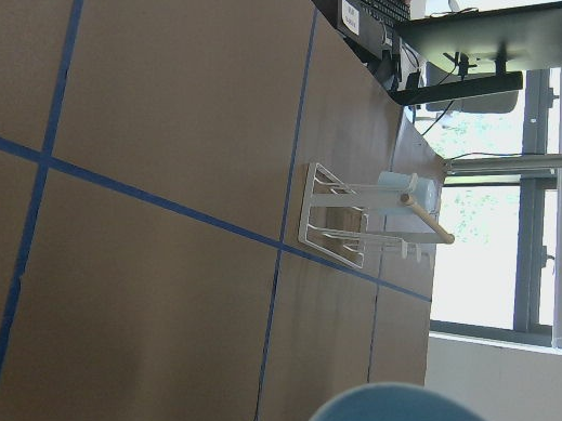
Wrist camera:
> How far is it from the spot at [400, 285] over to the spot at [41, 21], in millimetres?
~964 mm
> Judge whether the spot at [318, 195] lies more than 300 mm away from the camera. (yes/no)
Yes
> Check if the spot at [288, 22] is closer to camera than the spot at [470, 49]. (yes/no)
Yes
